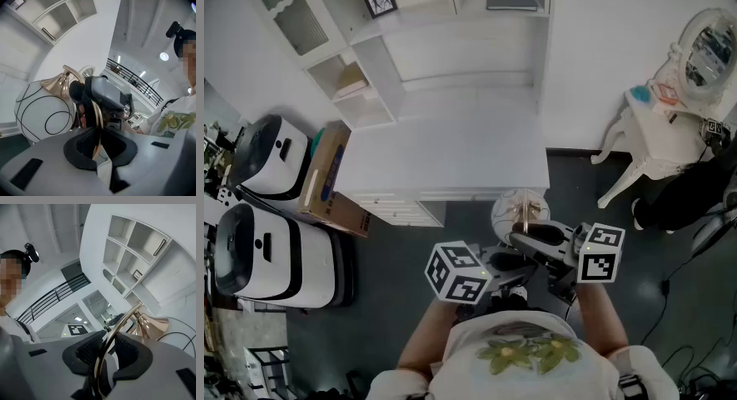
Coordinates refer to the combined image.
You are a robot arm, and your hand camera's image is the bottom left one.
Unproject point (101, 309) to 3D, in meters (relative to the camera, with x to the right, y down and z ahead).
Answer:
(0.251, 0.535, 4.585)

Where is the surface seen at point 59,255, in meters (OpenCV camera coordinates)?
(-2.610, -3.007, 3.494)

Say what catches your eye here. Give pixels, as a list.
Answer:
- gold curved rod (120, 321)
- gold cone (153, 324)

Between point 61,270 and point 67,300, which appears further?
point 61,270

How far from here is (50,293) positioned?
3.005 meters

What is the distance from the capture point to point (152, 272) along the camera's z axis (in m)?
0.601

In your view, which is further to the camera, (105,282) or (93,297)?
(93,297)

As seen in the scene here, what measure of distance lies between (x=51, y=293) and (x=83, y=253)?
2452mm

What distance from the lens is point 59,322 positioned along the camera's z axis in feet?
10.765

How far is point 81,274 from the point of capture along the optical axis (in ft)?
10.954

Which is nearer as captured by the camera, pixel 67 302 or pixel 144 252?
pixel 144 252

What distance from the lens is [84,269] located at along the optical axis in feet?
9.045

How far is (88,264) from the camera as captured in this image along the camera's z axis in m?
2.220

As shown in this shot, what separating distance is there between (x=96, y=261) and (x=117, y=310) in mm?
1749

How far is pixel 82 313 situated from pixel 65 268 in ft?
10.537

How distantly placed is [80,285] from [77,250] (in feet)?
9.211

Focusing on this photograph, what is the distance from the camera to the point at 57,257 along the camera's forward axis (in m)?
3.463

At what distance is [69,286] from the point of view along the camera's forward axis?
3.228 meters
